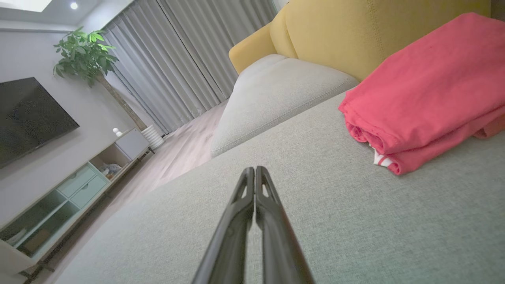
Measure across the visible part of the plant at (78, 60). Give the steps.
Physical span: about 73.3 cm
Endpoints: (58, 75), (102, 44)
Span in pixels = sqrt((102 - 58)^2 + (75 - 44)^2) = 54 px
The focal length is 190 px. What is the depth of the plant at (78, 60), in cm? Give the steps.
Depth = focal length * physical span / span in pixels = 190 * 73.3 / 54 = 257.9 cm
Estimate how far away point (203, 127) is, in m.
2.723
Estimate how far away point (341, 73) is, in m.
0.623
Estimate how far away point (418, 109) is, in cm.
20.2
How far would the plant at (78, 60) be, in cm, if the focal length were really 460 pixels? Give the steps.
Depth = focal length * physical span / span in pixels = 460 * 73.3 / 54 = 624.4 cm
